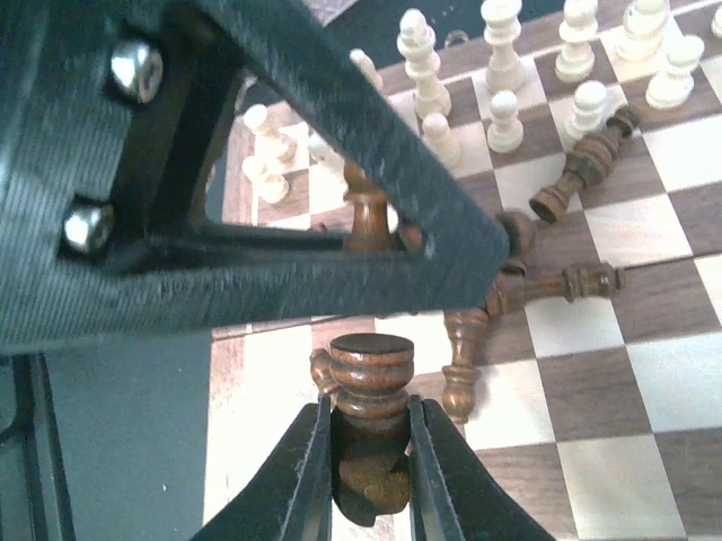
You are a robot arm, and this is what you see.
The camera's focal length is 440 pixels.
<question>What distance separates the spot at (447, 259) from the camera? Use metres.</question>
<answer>Around 0.080 metres</answer>
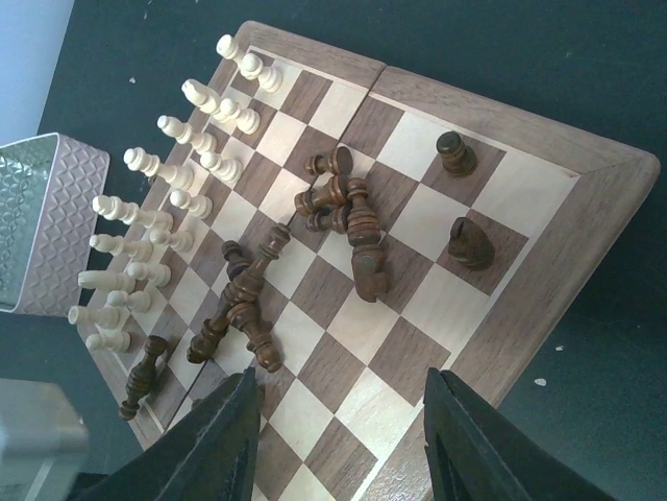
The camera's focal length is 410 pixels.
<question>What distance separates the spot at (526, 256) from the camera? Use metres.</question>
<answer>Around 0.176 metres</answer>
